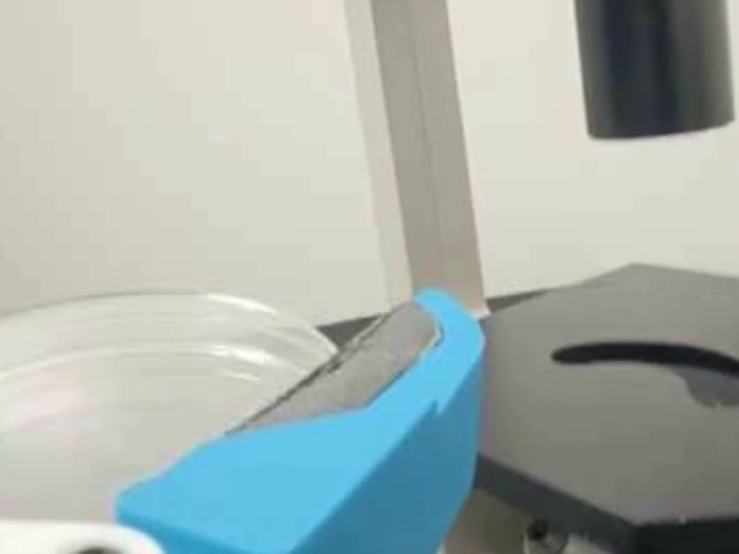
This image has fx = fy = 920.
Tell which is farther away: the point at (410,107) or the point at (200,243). The point at (200,243).
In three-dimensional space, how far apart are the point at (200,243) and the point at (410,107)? 71 centimetres.
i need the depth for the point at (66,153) 108 centimetres.
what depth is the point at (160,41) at 101 centimetres.
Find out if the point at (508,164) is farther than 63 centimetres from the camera Yes.
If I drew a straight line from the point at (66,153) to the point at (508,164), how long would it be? 51 centimetres.
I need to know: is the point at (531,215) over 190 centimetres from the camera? No.
